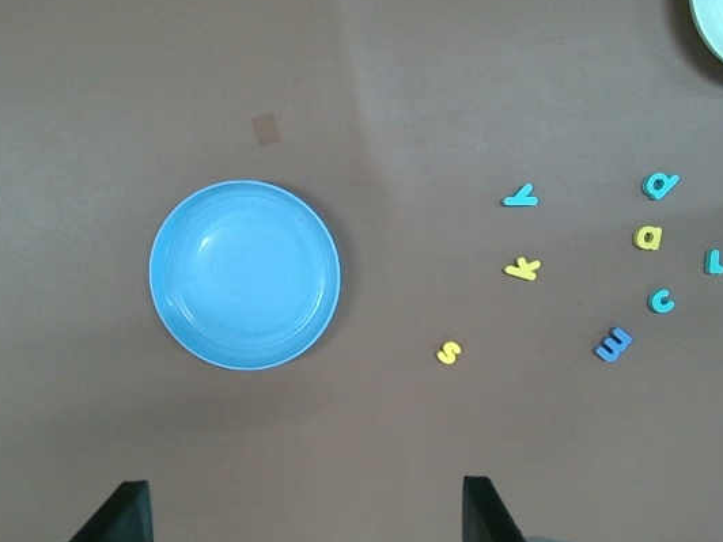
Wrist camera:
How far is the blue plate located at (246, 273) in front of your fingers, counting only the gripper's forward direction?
In the pointing direction, the distance still to close between the jaws and the blue plate located at (246, 273) is 0.402 metres.

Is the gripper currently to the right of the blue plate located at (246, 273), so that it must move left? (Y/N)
Y

